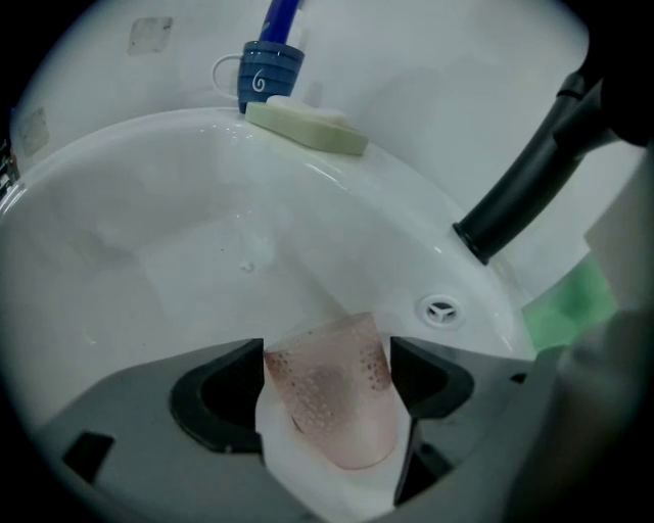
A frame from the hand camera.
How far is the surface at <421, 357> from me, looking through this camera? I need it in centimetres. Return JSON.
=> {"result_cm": 6.3}
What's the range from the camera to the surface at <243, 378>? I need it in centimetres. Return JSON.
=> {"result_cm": 6.2}
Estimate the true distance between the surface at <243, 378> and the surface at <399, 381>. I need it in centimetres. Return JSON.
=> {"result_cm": 9.3}
